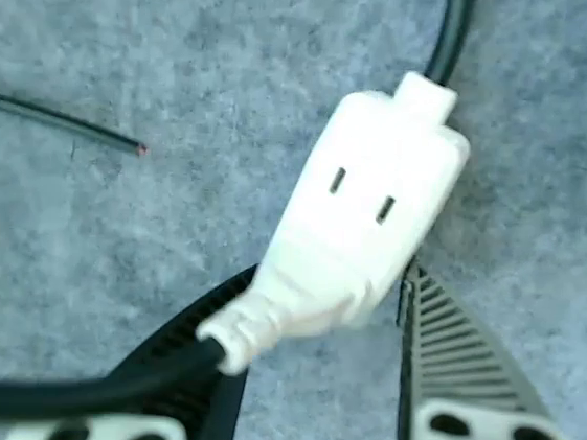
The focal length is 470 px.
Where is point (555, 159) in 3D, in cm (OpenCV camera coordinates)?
(6.8, -1.6, 12.4)

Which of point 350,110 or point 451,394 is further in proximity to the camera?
point 350,110

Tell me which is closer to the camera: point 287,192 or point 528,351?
point 287,192

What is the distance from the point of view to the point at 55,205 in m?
0.124

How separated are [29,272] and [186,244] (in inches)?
1.79

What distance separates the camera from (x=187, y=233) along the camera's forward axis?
0.130m

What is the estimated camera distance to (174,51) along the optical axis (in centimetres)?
10.6

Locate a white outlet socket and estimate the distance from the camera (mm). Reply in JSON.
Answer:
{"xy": [378, 182], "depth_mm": 105}

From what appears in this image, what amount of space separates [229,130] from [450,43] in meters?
0.055

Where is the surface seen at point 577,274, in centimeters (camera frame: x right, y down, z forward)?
(8.6, 1.6, 14.3)

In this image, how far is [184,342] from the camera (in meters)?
0.097

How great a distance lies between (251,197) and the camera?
0.126 m

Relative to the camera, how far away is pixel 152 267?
135 mm

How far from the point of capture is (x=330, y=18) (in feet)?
0.342

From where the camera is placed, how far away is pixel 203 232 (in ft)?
0.428

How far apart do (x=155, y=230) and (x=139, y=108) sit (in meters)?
0.034

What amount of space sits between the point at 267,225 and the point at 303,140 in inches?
1.04

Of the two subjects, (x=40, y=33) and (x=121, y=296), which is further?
(x=121, y=296)
